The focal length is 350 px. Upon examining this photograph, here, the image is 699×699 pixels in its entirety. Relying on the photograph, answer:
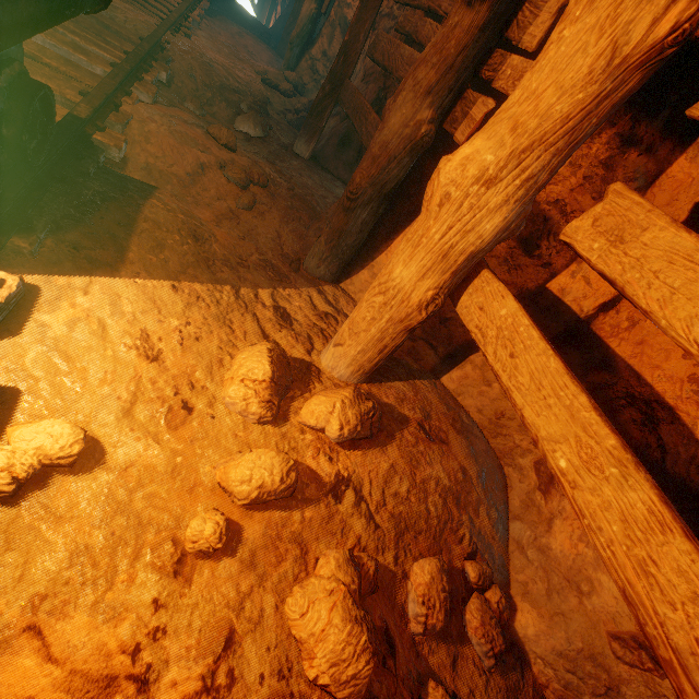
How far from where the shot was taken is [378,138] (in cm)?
231

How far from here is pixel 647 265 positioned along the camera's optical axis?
3.71 feet

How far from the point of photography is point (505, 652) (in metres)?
1.64

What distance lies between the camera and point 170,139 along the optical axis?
2.78 metres

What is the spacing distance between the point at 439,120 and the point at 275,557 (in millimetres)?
2574

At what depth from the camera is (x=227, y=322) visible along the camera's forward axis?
2.03 meters

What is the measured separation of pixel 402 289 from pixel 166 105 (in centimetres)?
327

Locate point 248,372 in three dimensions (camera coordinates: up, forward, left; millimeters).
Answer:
(-114, 1692, 489)

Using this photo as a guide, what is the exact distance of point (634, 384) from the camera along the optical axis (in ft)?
5.56

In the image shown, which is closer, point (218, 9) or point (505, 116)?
point (505, 116)

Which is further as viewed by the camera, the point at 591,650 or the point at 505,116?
the point at 591,650

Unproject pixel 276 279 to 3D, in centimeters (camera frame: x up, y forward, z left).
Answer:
(53, 263, 55)

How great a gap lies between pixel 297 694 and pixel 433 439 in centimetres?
129

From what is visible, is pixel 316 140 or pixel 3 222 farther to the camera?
pixel 316 140

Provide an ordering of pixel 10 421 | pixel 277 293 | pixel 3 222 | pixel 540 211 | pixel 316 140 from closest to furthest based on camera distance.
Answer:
pixel 10 421, pixel 3 222, pixel 540 211, pixel 277 293, pixel 316 140

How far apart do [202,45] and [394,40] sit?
404 centimetres

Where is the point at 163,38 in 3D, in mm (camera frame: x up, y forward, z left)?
(3633, 4086, 2177)

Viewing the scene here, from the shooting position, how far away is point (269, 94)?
5.68 metres

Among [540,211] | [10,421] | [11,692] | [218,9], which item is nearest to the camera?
[11,692]

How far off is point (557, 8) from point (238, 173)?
7.81ft

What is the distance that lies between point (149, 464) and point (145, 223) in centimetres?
143

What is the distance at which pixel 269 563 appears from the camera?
1.33 meters

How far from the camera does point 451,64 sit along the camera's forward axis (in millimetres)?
1988
